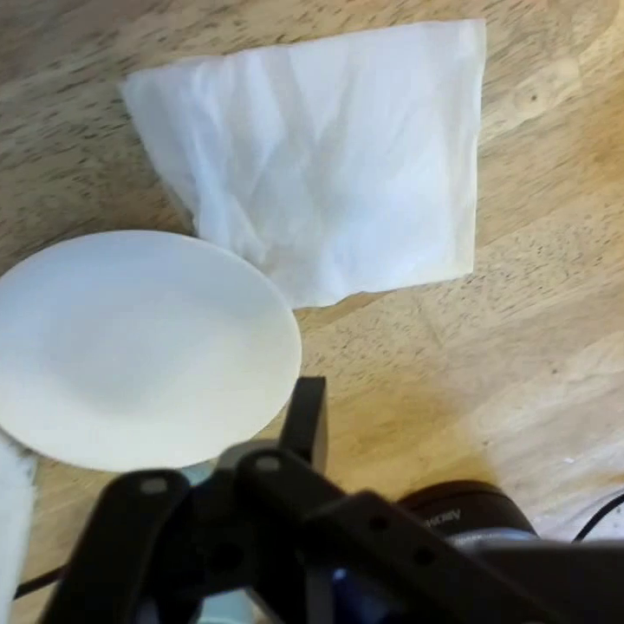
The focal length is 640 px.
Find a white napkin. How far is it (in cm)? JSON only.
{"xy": [308, 137], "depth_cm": 30.5}
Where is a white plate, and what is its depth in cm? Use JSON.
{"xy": [131, 345], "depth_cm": 35.2}
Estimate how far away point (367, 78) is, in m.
0.300
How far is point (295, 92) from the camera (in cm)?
29.3
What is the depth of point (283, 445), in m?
0.126
